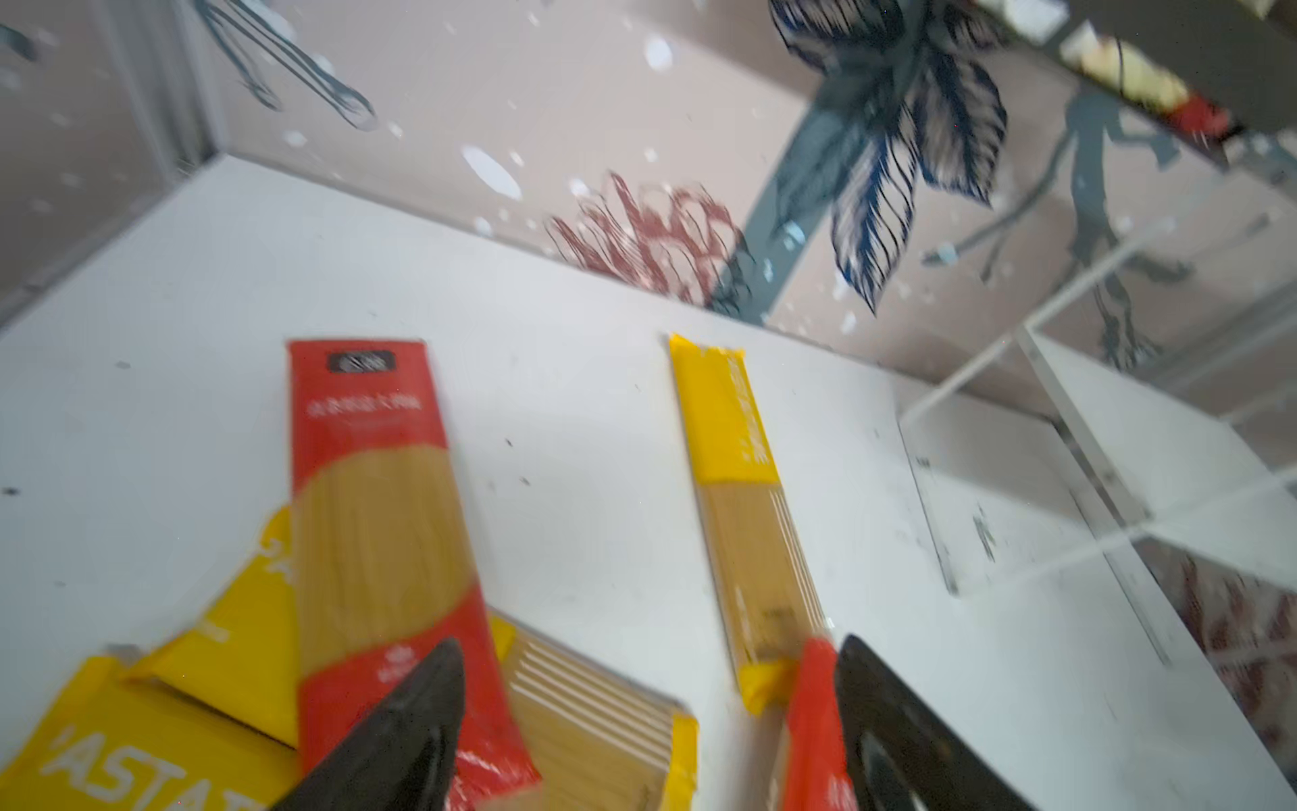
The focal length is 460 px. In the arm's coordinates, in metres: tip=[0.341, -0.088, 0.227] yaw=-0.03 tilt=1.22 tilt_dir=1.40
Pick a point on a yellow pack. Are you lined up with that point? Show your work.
Yellow pack: pixel (232, 663)
Where the gripper would land, going straight down: (509, 756)
Offset right in the picture ≈ -0.131 m
Offset up in the picture ≈ 0.032 m
Picture right, in the arm's axes = (cos(yaw), sin(yaw)) = (cos(-0.03), sin(-0.03)) = (1.000, -0.030)
Picture up, in the arm's axes = (-sin(yaw), cos(yaw)) = (0.030, 1.000)
Move = offset right * picture right + offset up * picture up = -0.131 * (1.000, -0.030) + 0.032 * (0.030, 1.000) = (-0.130, 0.036) m
New position = tip + move = (0.341, -0.088) + (-0.130, 0.036) = (0.211, -0.052) m
Distance to move = sqrt((-0.130)^2 + 0.036^2) = 0.135 m
Lined up (within 0.02 m)? 0.135 >= 0.02, so no
